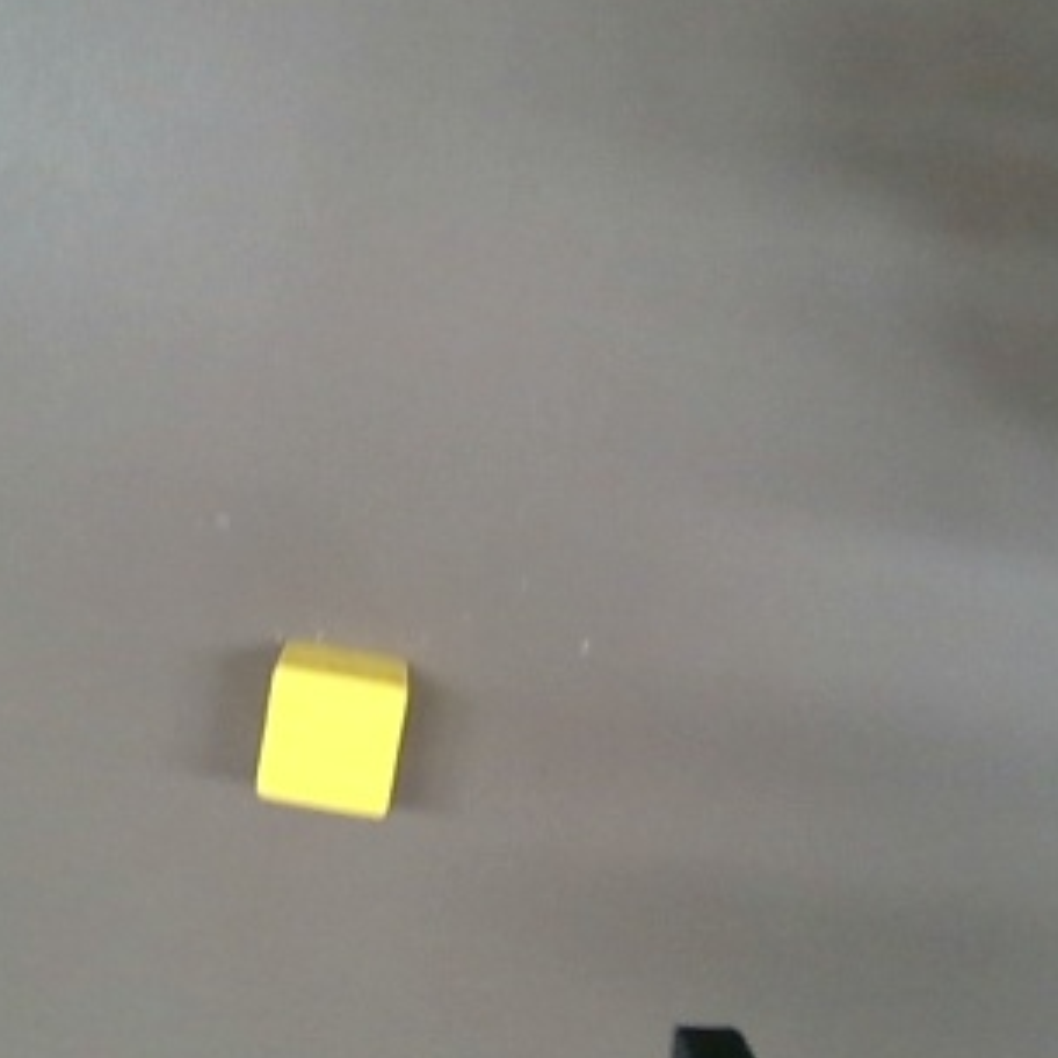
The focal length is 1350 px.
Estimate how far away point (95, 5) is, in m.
0.498
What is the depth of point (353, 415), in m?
0.521
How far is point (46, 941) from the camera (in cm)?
55.7
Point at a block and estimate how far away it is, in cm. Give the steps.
Location: (335, 701)
Edges: (321, 808), (346, 649)
Size in the image = √((346 − 321)² + (808 − 649)²) = 161 px
Real size ≈ 6.0 cm
Distance = focal length × real size ÷ size in the image = 1350 × 6.0 ÷ 161 = 50.3 cm
